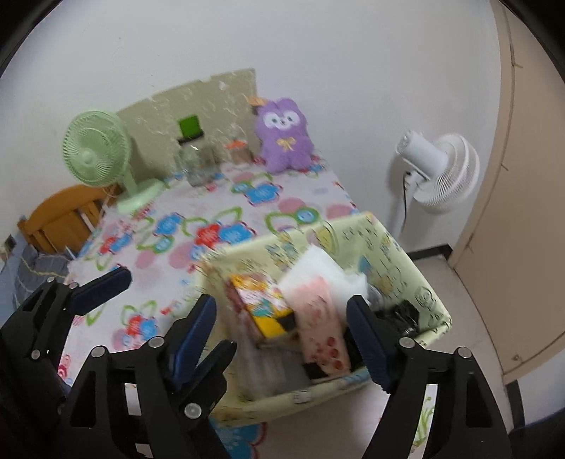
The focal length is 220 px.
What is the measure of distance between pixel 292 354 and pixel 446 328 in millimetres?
145

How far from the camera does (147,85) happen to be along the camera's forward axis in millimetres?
425

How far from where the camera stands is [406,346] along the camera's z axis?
6.5 centimetres

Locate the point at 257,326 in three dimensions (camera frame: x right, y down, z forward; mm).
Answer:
(-20, 71, 175)

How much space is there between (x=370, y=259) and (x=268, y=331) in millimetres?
140

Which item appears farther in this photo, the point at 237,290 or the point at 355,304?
the point at 237,290

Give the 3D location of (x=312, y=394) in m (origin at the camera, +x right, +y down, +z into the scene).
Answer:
(0.019, 0.093, 0.109)

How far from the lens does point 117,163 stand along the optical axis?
15.57 inches

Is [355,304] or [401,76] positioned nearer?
[355,304]

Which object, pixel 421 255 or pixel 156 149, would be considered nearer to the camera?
pixel 156 149

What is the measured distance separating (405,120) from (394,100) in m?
0.085

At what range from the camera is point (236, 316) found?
198 mm

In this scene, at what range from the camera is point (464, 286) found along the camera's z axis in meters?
0.948

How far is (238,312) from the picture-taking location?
196 mm

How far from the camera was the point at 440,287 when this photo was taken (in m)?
0.987

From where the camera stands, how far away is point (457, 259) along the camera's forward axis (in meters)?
0.989

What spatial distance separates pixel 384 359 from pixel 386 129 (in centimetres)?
75.9

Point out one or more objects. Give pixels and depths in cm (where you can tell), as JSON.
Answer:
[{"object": "pale tiled floor", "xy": [470, 317]}, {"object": "plain white wall", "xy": [318, 45]}, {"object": "beige panelled door", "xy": [529, 212]}, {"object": "flower-print cloth", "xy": [219, 226], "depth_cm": 40.3}, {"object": "orange wooden chair", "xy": [60, 215]}]
